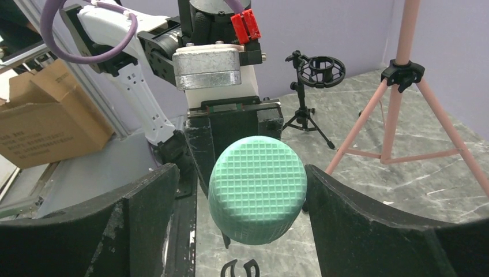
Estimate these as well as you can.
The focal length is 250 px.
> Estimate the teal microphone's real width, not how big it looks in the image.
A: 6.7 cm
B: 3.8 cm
B
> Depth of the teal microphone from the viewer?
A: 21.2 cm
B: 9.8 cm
B
